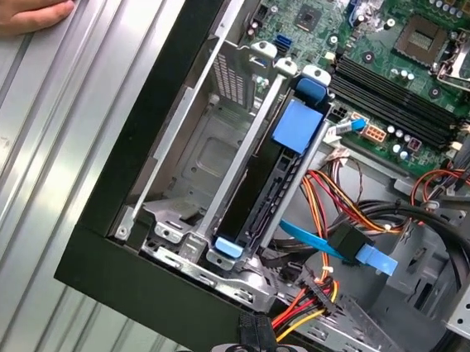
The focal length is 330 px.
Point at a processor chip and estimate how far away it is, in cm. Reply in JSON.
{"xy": [421, 39], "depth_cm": 32.0}
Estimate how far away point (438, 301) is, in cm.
31.9
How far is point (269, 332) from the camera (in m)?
0.133
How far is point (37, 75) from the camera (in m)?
0.353
